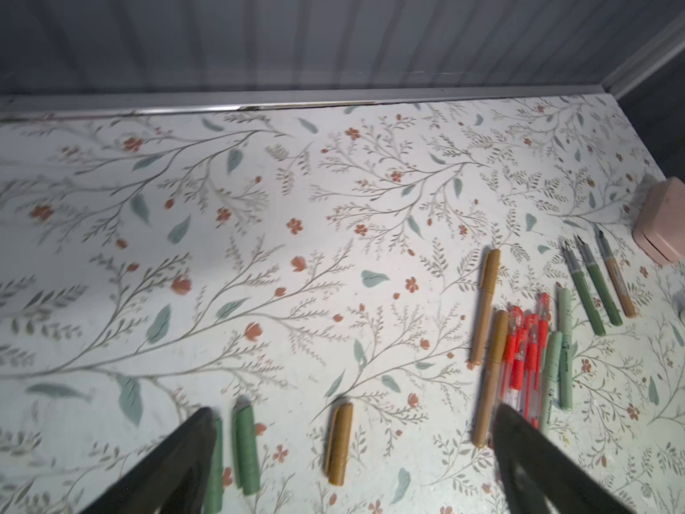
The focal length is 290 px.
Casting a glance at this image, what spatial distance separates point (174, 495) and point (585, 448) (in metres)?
0.41

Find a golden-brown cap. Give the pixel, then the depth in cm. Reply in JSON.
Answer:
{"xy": [339, 444], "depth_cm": 24.1}

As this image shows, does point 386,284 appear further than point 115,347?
Yes

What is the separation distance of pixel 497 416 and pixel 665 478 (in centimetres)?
43.6

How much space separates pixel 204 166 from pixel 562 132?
566 millimetres

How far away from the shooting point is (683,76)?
52.0 cm

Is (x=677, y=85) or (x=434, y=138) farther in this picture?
(x=677, y=85)

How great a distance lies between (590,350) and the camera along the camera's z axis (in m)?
0.35

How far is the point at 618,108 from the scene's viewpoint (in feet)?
1.83

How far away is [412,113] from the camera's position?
40.2 cm

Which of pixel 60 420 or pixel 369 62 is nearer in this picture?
pixel 60 420

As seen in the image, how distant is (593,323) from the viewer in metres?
0.36

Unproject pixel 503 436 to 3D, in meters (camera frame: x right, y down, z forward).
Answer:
(0.049, 0.051, 0.086)

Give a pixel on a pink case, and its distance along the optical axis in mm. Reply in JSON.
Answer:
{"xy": [668, 220], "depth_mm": 428}

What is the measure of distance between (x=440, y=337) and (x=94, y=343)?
30.9 centimetres

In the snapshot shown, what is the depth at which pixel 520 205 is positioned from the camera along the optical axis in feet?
1.32

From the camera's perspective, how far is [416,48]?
15.46 inches

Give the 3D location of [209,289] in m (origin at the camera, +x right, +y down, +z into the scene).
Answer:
(-0.120, 0.028, 0.266)

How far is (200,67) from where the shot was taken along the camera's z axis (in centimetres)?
33.5
